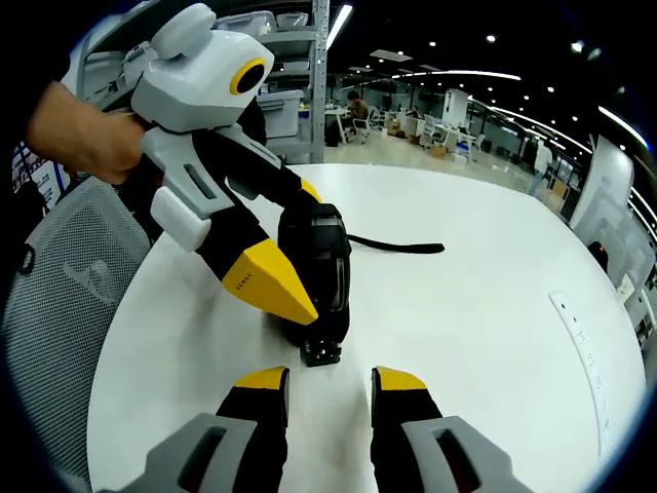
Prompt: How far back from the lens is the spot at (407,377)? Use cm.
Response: 9 cm

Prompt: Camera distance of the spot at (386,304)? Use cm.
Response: 20 cm

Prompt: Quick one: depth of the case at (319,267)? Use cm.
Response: 12 cm

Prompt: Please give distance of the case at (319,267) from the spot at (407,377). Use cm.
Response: 8 cm

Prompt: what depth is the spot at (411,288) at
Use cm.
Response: 21 cm

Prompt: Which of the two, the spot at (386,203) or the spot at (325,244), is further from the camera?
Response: The spot at (386,203)

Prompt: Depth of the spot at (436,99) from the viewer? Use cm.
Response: 405 cm

